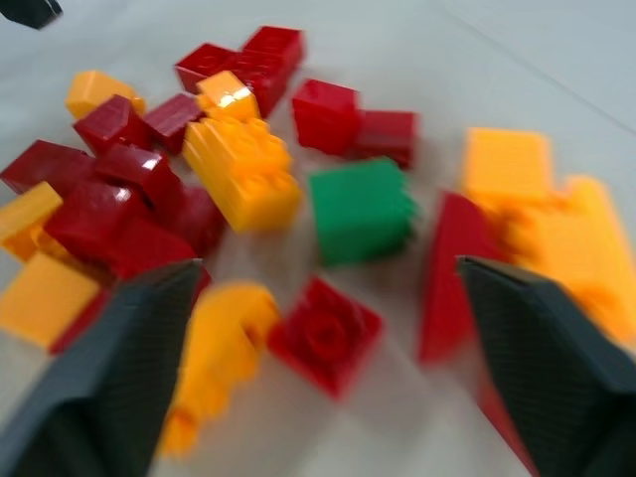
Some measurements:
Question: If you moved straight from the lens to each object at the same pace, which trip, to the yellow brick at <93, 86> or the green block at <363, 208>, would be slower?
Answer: the yellow brick

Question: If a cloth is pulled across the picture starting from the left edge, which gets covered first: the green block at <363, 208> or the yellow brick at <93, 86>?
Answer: the yellow brick

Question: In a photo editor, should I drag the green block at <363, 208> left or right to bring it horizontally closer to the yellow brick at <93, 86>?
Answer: left

